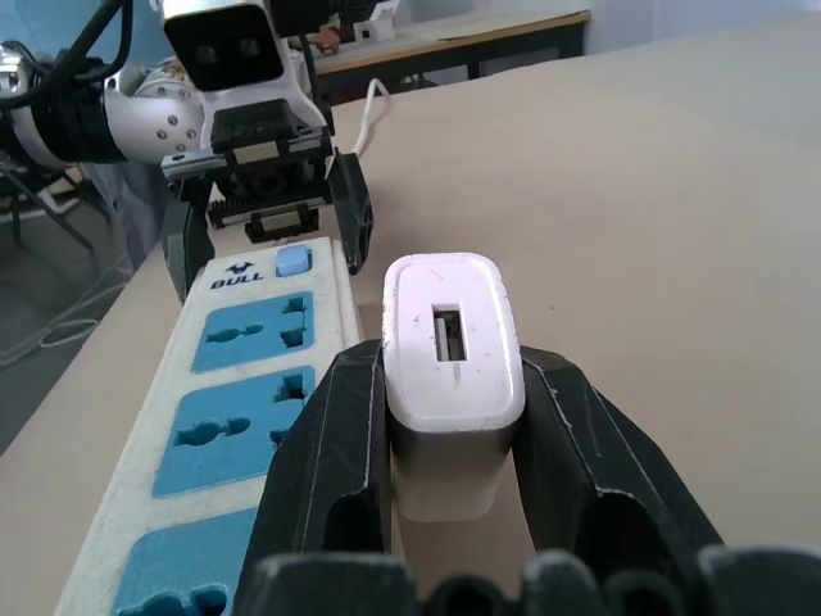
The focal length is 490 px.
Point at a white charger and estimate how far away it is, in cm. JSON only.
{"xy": [454, 381], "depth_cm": 8.0}
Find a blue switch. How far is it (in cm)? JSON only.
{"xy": [295, 257], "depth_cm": 16.4}
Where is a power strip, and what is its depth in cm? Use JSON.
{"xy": [263, 326], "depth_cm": 13.8}
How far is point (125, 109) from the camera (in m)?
0.27
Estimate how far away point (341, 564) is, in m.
0.05
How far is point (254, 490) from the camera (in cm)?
8.9
